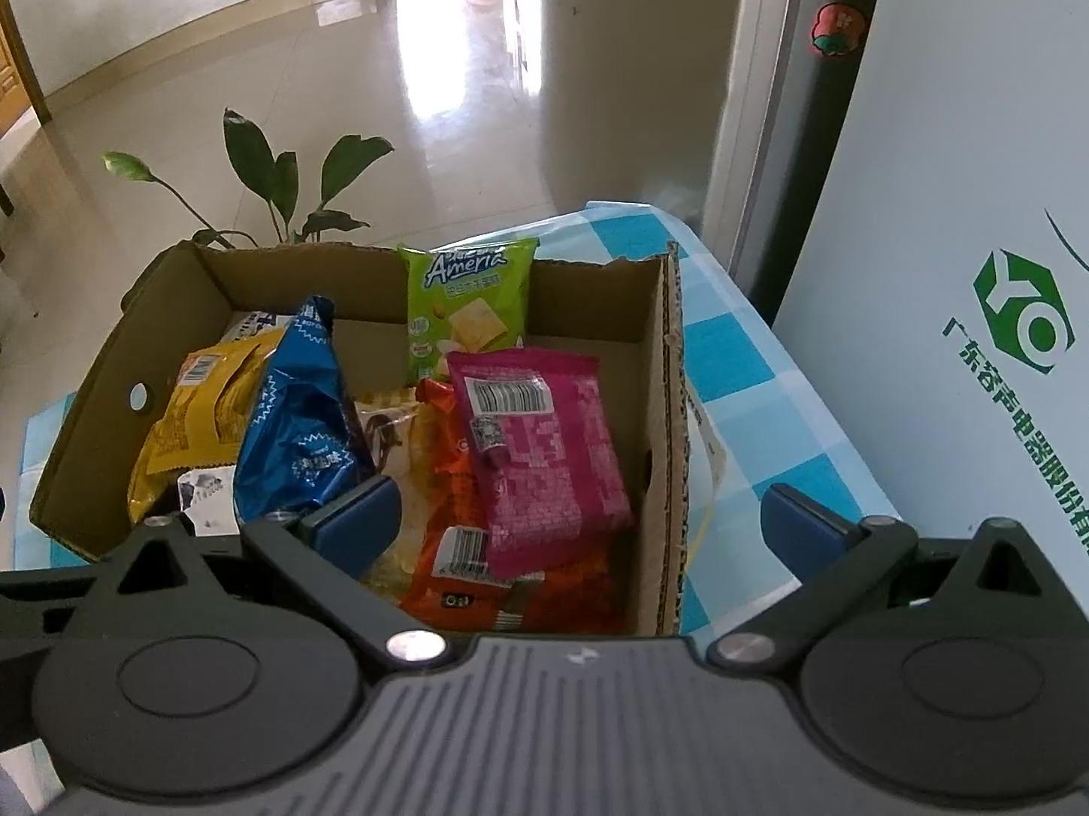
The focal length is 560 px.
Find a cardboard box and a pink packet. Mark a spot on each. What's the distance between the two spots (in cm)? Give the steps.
Cardboard box: at (662, 441), depth ~ 20.0 cm
Pink packet: at (542, 448), depth ~ 20.0 cm
Offset across the image ~ 4.4 cm
Depth offset = 20.0 - 20.0 = 0.0 cm
Total distance = sqrt(offset across the image**2 + depth offset**2) = sqrt(4.4**2 + 0.0**2) = 4.4 cm
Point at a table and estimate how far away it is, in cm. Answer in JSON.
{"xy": [752, 381], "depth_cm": 32.4}
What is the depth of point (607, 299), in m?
0.27
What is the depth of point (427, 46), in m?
1.39
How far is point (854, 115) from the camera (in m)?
0.31
